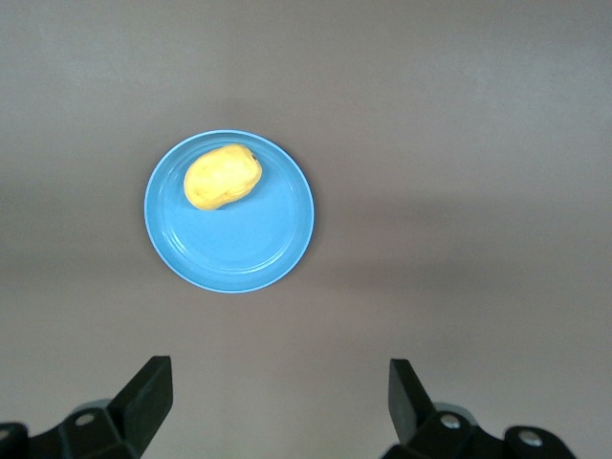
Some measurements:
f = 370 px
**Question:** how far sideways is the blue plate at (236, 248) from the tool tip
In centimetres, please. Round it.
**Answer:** left 8 centimetres

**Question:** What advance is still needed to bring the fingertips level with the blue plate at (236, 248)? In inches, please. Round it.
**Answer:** 12 inches

